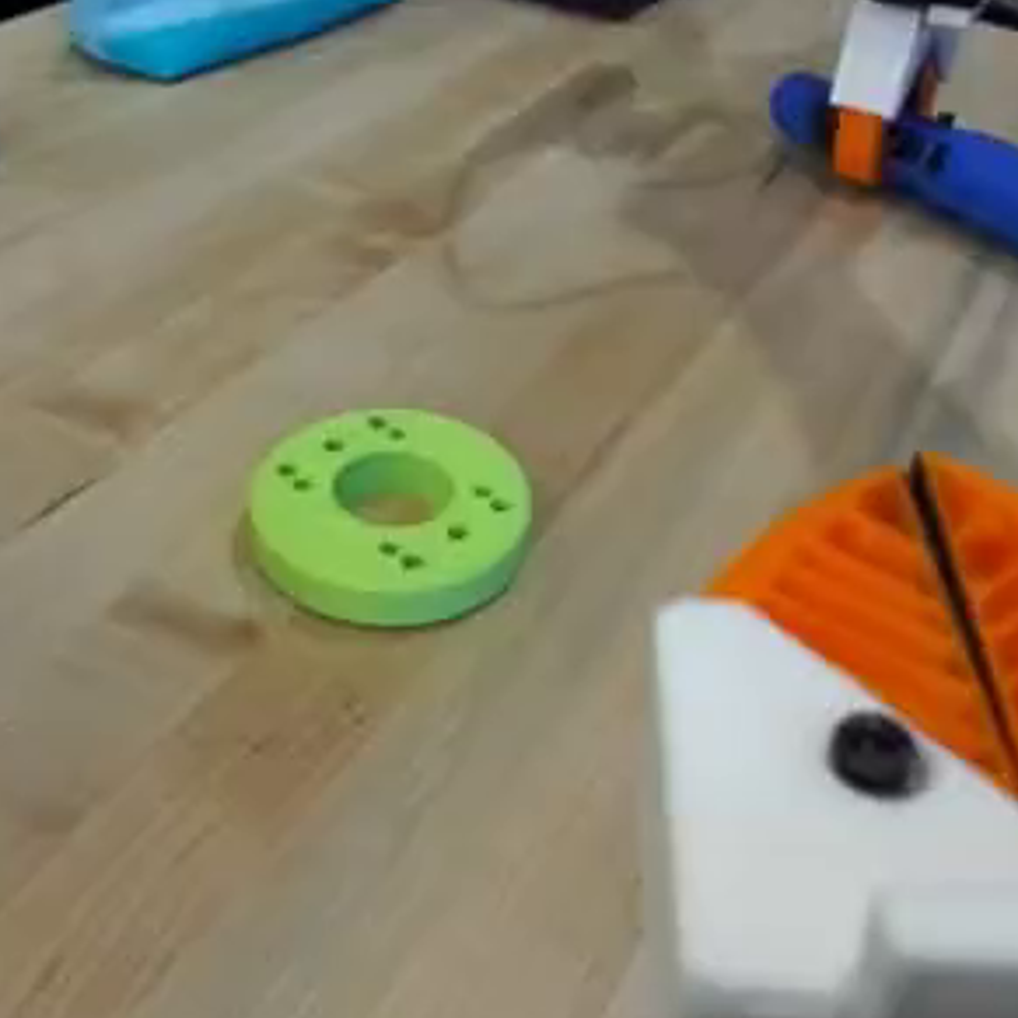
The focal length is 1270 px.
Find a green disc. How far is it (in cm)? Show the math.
Location: (386, 488)
Opposite edges: (250, 517), (529, 517)
Apparent span = 529 - 250 = 279 px
Actual span: about 8.5 cm
Distance from the camera = focal length * actual span / apparent span = 1270 * 8.5 / 279 = 38.7 cm
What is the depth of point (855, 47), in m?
0.608
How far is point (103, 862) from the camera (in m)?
0.310
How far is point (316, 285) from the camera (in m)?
0.528
